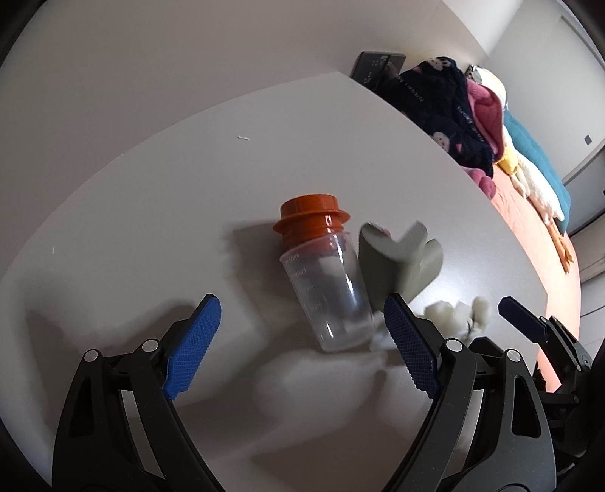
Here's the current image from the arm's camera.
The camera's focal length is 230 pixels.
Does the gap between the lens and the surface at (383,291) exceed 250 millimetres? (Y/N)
N
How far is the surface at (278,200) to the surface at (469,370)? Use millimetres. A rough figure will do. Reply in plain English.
The surface at (278,200) and the surface at (469,370) are 151 millimetres apart.
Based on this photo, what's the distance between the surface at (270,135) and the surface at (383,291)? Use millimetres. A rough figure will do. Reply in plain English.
The vector from the surface at (270,135) to the surface at (383,291) has a length of 158 millimetres.
